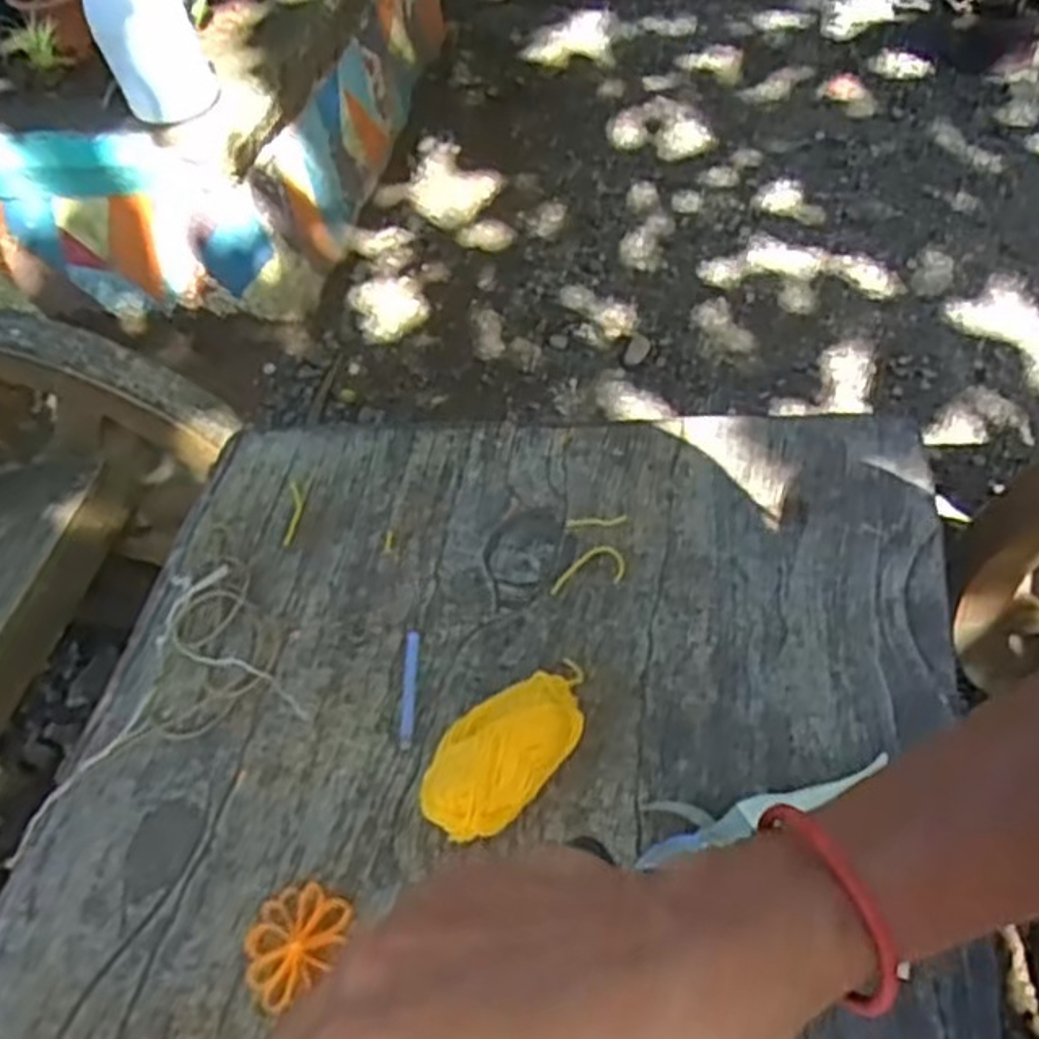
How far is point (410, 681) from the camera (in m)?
0.699
